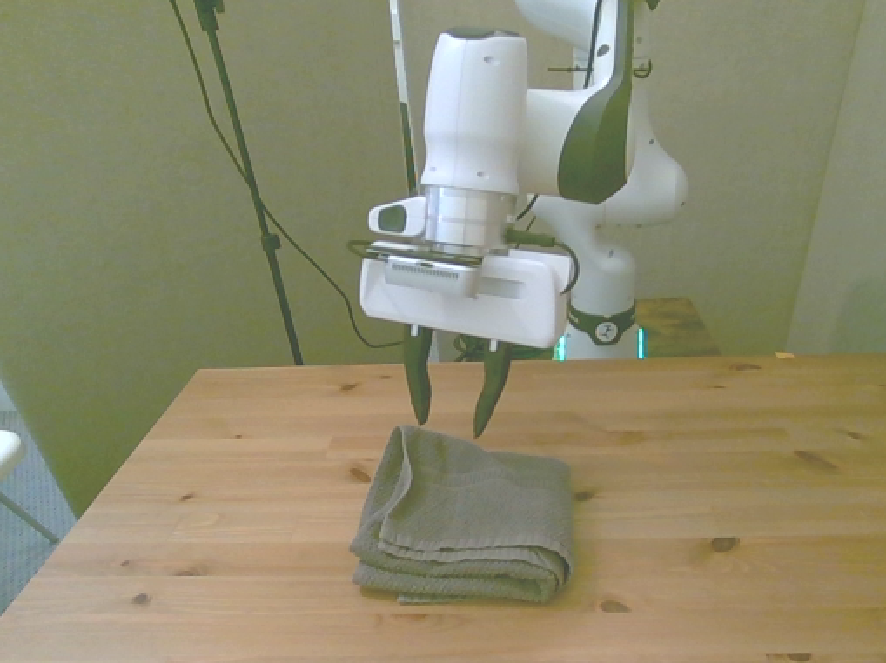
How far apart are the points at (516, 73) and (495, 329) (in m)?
0.210
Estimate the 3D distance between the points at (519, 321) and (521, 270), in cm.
4.4
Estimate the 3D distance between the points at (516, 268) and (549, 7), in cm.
32.5
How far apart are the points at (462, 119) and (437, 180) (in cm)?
5.2
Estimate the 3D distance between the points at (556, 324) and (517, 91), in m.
0.192
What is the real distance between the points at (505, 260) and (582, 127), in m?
0.137
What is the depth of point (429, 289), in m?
0.631
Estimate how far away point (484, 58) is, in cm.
53.9
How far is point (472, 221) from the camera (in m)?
0.576
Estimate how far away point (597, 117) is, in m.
0.602
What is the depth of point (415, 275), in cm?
63.6
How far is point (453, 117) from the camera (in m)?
0.552
